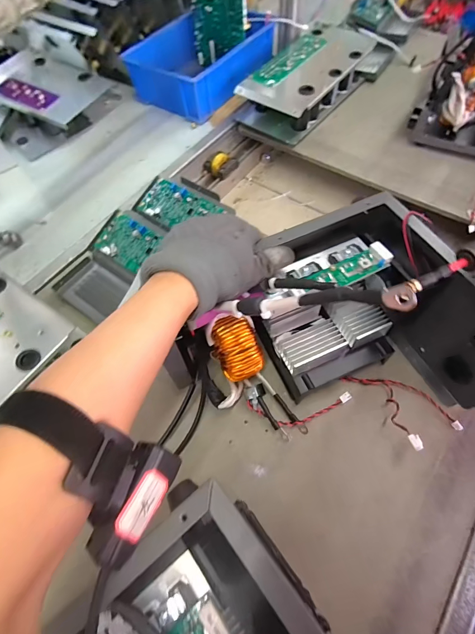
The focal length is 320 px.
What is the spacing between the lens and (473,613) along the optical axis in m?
0.287

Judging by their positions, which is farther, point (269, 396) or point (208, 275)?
point (269, 396)

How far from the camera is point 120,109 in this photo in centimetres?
69.1

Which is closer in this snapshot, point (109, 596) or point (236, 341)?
point (109, 596)

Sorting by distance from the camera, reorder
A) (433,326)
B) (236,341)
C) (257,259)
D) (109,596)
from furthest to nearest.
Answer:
(433,326)
(236,341)
(257,259)
(109,596)

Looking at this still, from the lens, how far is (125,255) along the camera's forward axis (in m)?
0.465

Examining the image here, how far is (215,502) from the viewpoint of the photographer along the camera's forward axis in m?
0.214

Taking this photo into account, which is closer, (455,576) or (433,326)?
(455,576)

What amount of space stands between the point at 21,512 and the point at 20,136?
0.787 metres

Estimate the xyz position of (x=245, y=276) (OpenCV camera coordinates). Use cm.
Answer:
(0.6, -3.4, 27.2)

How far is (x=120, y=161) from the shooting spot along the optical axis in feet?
2.061

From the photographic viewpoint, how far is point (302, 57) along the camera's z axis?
661 millimetres

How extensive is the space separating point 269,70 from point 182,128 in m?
0.205

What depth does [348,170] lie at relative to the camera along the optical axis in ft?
1.942

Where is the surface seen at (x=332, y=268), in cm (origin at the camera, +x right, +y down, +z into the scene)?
(9.5, -4.8, 32.2)

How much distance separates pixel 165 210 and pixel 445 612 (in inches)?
22.18

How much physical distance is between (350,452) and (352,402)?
0.182 feet

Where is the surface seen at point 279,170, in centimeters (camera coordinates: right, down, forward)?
(9.2, -32.1, 70.5)

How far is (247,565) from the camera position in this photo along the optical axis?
0.654 feet

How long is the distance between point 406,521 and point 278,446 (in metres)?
0.145

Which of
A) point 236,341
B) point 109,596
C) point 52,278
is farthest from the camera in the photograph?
point 52,278

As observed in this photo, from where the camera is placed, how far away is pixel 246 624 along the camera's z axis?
0.202 meters

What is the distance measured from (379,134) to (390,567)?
0.693 m
